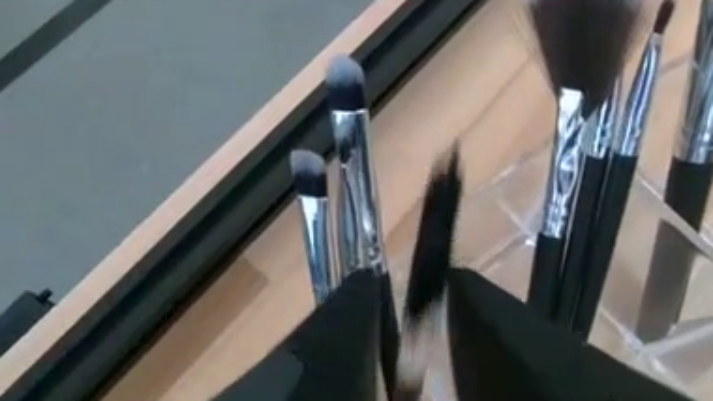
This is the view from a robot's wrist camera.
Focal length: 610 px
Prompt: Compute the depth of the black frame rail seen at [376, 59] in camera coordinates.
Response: The depth is 10.1 inches.

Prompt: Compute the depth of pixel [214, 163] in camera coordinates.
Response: The depth is 9.3 inches.

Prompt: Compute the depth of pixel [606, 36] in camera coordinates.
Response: The depth is 5.8 inches.

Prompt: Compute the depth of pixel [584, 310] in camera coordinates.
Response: The depth is 6.8 inches.

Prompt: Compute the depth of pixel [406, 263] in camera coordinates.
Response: The depth is 9.2 inches.

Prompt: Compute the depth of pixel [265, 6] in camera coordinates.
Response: The depth is 51.9 inches.

